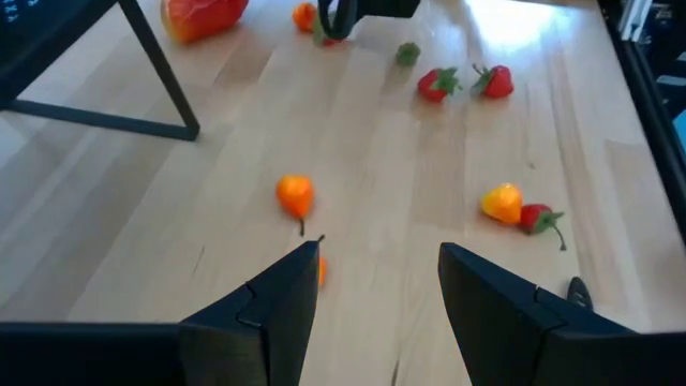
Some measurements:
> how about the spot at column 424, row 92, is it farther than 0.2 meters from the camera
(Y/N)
Y.
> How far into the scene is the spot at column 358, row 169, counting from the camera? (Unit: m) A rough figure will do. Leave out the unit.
0.33
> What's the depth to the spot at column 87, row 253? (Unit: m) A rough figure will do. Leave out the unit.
0.28
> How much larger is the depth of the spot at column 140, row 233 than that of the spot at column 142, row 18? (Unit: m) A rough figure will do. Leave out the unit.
0.05
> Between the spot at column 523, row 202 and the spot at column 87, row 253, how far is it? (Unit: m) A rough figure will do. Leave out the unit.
0.37
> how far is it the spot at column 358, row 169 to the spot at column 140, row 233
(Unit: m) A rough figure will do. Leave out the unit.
0.20
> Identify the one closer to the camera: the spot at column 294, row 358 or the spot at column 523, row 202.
spot at column 294, row 358
